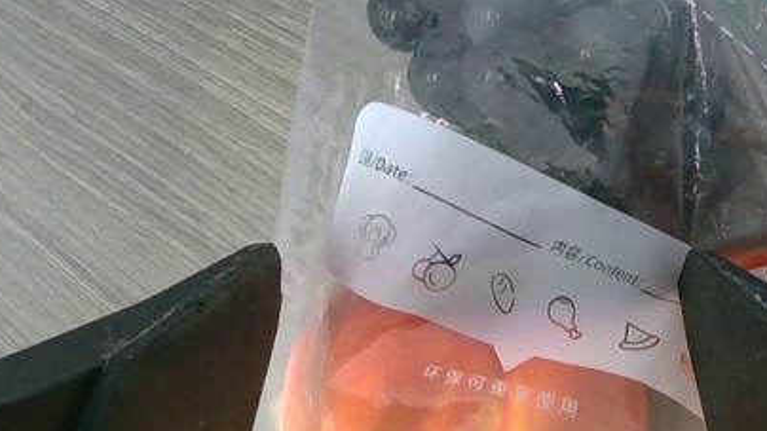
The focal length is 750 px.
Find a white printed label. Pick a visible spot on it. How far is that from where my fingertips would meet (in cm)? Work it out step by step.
Where the fingertips would meet: pixel (476, 267), depth ≈ 14.9 cm
White printed label: pixel (447, 234), depth ≈ 13.5 cm
Ahead = object depth − fingertip depth = 13.5 − 14.9 = -1.4 cm
Right of the fingertips ≈ -0.5 cm
Down from the fingertips ≈ -0.8 cm
Straight-line distance = √(ahead² + right² + down²) = √((-1.4)² + (-0.5)² + (-0.8)²) = 1.7 cm
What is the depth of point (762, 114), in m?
0.171
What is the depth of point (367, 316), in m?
0.138
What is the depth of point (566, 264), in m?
0.137
